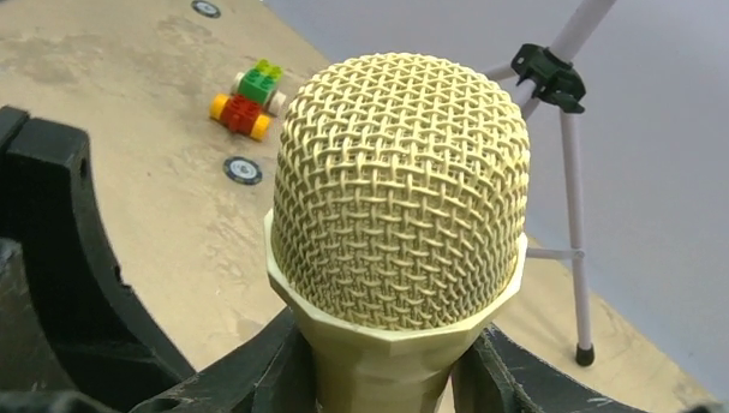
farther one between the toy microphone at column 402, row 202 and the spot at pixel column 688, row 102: spot at pixel column 688, row 102
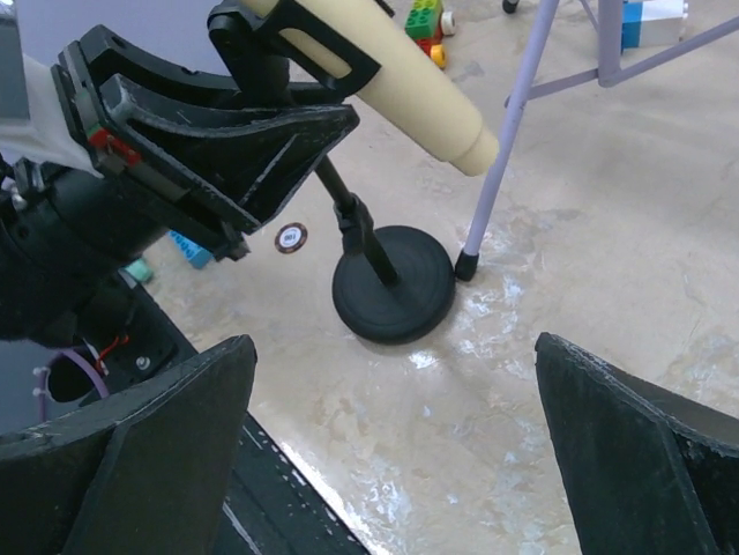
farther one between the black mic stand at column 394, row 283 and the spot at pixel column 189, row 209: black mic stand at column 394, row 283
